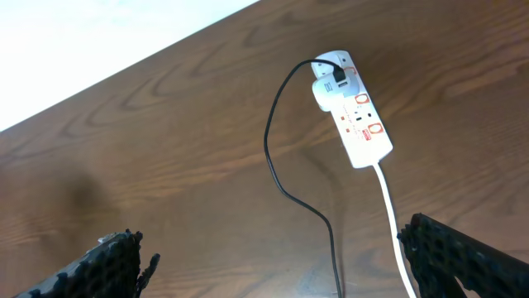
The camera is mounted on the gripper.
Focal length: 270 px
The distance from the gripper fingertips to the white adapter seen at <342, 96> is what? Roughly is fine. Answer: Roughly 0.36 m
